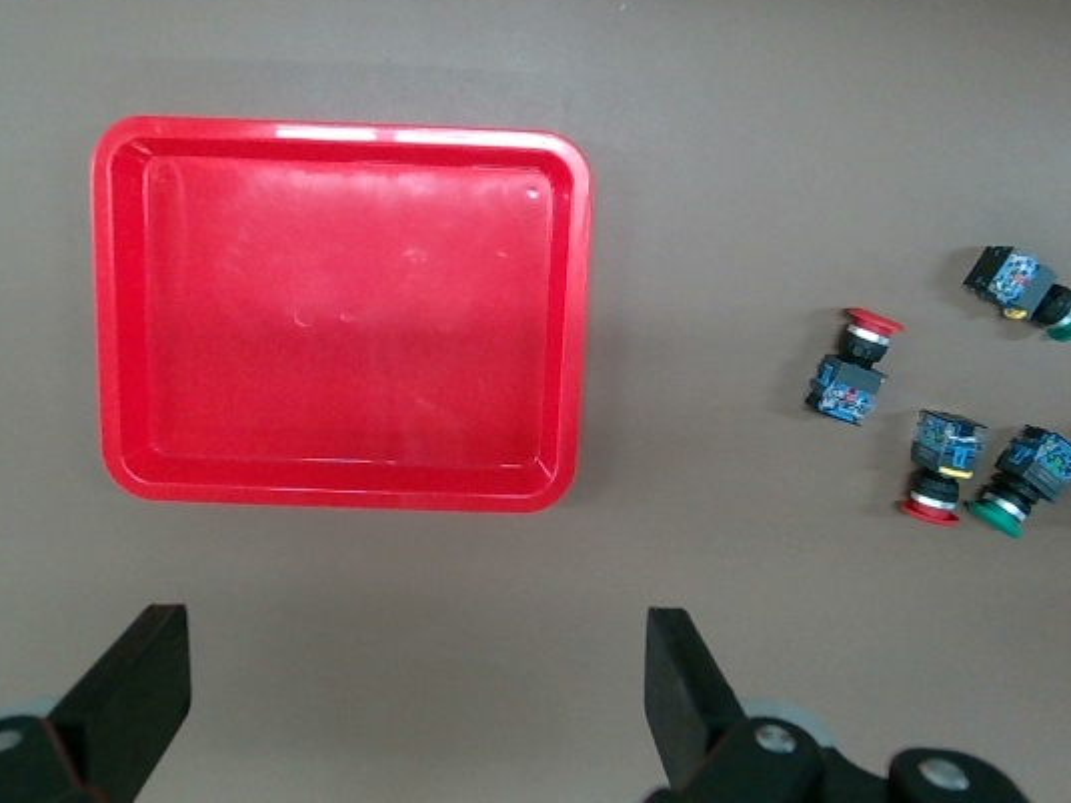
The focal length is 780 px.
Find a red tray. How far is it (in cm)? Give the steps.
Location: (345, 307)
Opposite edges: (99, 305), (583, 325)
Size in the image = √((583 - 99)² + (325 - 305)²) = 484 px
True size ≈ 33.1 cm
Depth = focal length × true size / size in the image = 780 × 33.1 / 484 = 53.3 cm
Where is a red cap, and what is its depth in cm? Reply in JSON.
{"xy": [865, 317], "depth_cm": 54.1}
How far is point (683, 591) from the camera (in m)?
0.593
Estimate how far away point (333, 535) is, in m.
0.581
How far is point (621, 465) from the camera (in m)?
0.576
